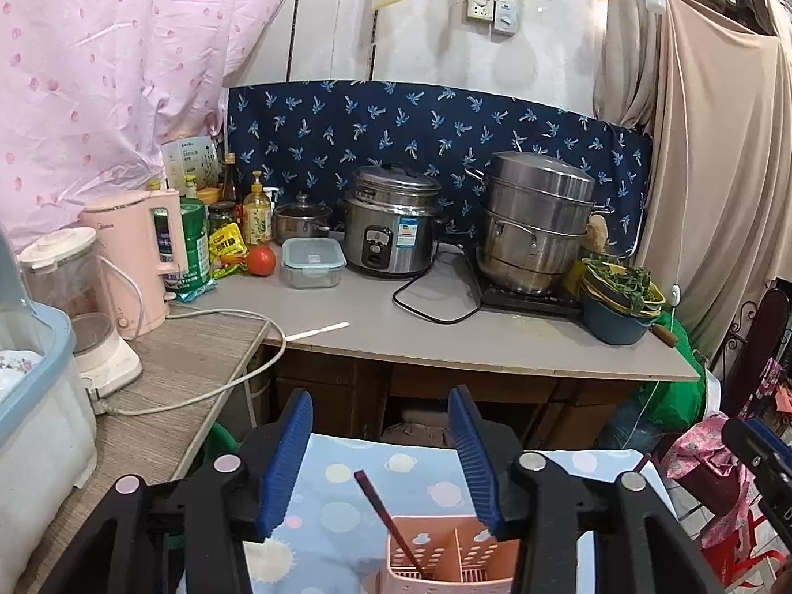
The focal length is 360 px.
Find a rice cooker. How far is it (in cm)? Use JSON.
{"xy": [392, 209], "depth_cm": 82.3}
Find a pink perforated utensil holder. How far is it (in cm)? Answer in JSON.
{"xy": [471, 568], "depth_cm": 31.3}
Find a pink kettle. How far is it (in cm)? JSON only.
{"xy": [119, 217], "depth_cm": 44.8}
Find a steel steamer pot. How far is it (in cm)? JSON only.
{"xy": [539, 199], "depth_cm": 70.3}
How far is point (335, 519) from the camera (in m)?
0.375
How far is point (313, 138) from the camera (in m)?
1.024
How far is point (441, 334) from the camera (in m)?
0.711
